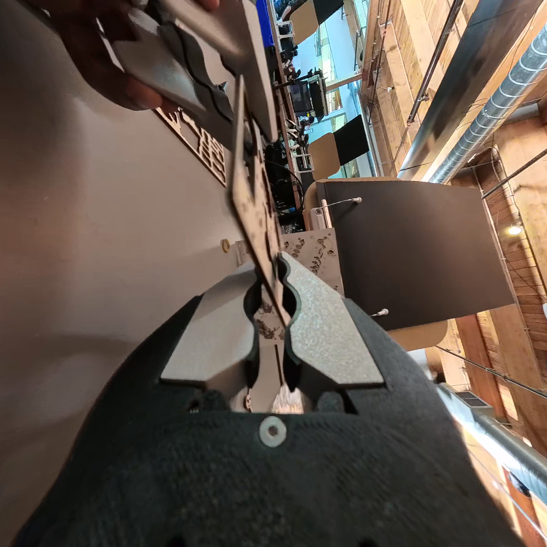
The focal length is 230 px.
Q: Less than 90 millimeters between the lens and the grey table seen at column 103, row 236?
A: Nope
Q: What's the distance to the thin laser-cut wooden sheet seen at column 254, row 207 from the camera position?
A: 9.4 centimeters
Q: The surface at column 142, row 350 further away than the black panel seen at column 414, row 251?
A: Nope
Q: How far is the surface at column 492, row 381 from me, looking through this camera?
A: 420.1 centimeters
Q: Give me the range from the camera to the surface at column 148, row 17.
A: 13.2 centimeters
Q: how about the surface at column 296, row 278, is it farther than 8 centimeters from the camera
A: Yep
